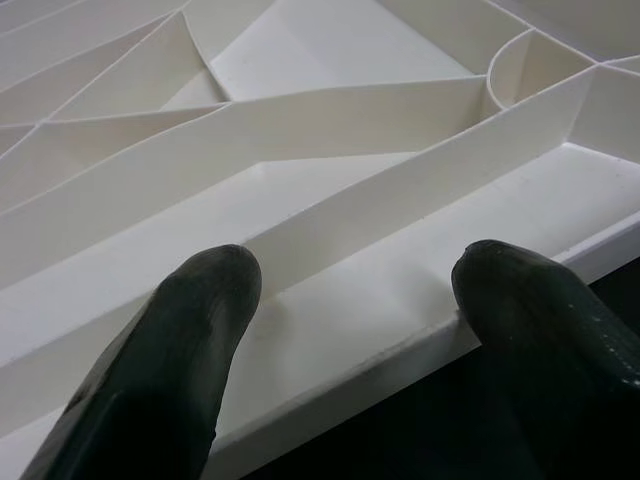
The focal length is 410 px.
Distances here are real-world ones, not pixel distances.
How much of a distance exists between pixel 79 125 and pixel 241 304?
0.141m

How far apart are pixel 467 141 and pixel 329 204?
0.159ft

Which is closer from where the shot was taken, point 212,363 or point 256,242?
point 212,363

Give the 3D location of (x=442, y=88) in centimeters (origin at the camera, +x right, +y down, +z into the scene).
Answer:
(4.4, -5.5, 14.9)

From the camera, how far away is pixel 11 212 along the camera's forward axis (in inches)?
5.95

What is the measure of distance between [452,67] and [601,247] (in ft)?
0.378

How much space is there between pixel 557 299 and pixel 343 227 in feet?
0.238

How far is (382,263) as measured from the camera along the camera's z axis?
0.437 feet

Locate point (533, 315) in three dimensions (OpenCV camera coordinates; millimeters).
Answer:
(36, 13, 68)

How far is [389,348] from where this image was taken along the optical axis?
0.312 feet

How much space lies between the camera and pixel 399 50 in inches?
7.83

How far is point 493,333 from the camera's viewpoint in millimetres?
82

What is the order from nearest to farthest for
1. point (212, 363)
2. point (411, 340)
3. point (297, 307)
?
point (212, 363) → point (411, 340) → point (297, 307)

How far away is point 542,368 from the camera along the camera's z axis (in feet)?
0.215

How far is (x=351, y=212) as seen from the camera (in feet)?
0.419

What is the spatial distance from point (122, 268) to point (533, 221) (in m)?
0.152

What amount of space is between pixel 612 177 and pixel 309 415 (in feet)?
0.421

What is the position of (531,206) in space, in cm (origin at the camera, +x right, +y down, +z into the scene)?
(7.0, -1.0, 13.5)

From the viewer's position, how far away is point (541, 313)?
67mm

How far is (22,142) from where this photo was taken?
0.171 meters

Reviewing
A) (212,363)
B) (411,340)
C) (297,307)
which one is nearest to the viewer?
(212,363)

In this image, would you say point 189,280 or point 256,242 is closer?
point 189,280

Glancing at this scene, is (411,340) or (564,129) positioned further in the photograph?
(564,129)
